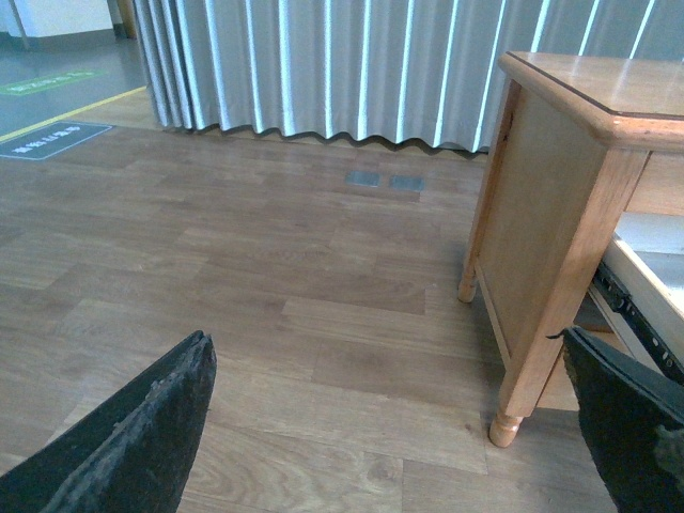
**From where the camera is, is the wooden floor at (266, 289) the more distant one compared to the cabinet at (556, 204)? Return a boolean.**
True

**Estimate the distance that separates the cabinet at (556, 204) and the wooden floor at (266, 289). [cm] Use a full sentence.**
distance from the cabinet at (556, 204) to the wooden floor at (266, 289) is roughly 66.6 centimeters

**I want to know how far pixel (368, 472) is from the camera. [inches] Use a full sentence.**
From where the picture was taken, pixel (368, 472) is about 24.6 inches away.

